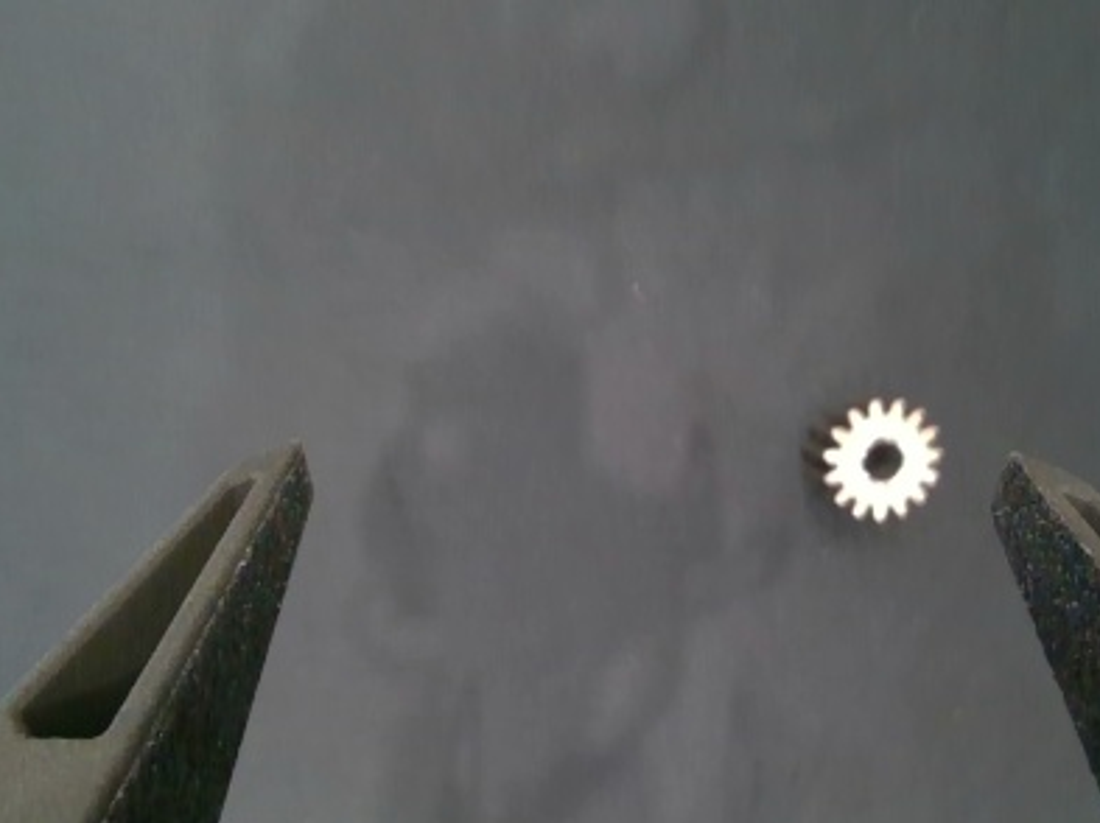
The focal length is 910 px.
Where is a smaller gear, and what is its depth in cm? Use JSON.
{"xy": [877, 452], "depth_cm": 32.3}
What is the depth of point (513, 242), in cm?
31.7
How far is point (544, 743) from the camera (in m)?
0.35
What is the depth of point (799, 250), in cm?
32.5
